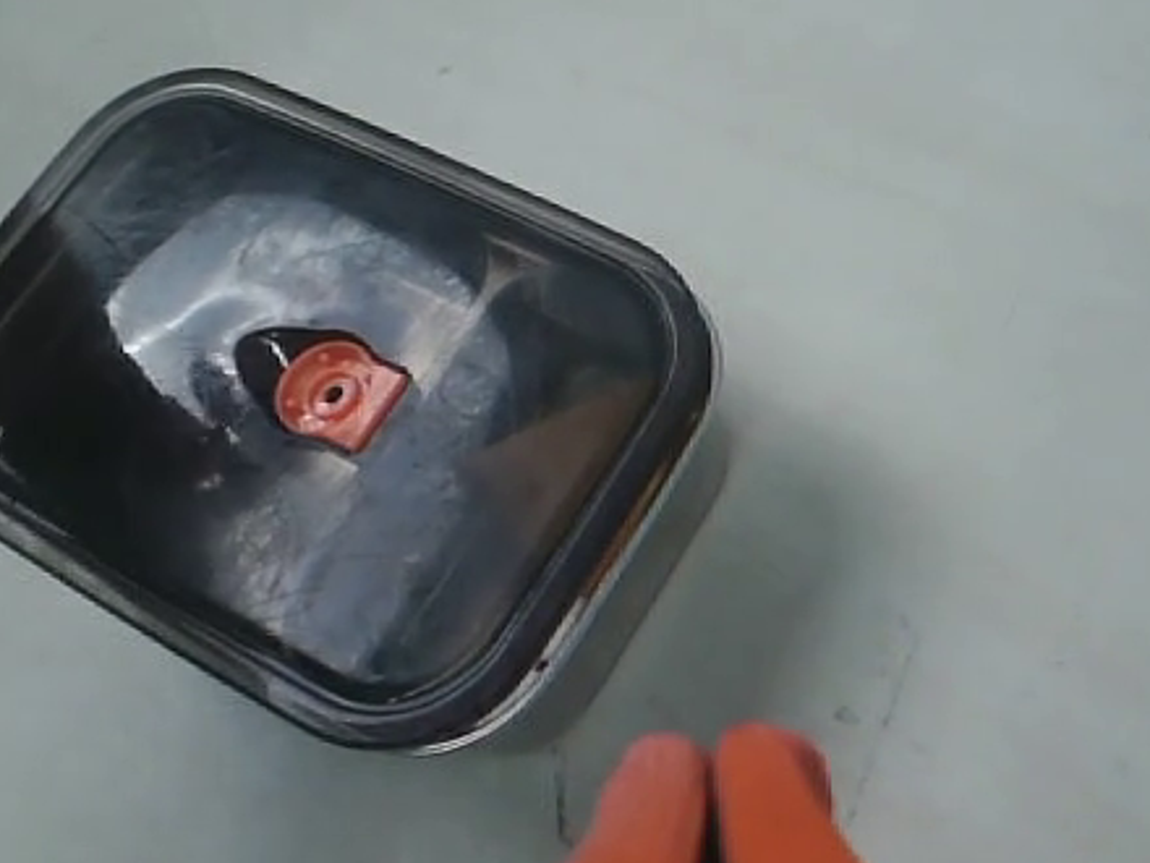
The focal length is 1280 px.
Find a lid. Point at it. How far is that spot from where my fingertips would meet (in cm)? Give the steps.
Where the fingertips would meet: at (716, 826), depth ≈ 12.0 cm
Lid: at (304, 390), depth ≈ 35.9 cm
Ahead = object depth - fingertip depth = 35.9 - 12.0 = 23.9 cm
Right of the fingertips ≈ -11.5 cm
Down from the fingertips ≈ -5.8 cm
Total distance = √(ahead² + right² + down²) = √(23.9² + (-11.5)² + (-5.8)²) = 27.1 cm
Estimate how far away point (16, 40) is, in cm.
56.1
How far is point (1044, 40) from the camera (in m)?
0.43
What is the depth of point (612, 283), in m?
0.35
